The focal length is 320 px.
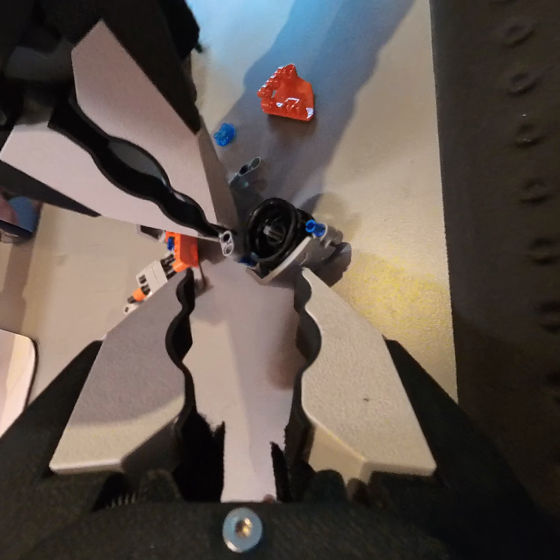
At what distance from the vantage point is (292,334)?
0.554 feet

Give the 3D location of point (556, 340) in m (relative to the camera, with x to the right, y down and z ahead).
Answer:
(0.083, 0.019, 0.108)

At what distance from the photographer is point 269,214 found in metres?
0.155

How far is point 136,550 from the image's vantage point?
42mm

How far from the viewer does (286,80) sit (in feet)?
0.688

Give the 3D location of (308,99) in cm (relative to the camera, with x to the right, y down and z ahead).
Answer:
(1.4, -10.6, 20.5)

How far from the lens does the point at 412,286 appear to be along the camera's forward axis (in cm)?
15.0

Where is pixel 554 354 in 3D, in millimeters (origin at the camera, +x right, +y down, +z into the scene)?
(82, 23, 107)

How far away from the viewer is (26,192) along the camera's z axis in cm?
12.2

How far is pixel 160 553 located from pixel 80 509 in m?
0.018

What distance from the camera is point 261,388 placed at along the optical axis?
0.168 metres

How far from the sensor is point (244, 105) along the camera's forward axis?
236 millimetres

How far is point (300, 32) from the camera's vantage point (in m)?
0.229

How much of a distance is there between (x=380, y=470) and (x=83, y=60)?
0.131 m

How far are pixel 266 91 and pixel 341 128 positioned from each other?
0.181 ft
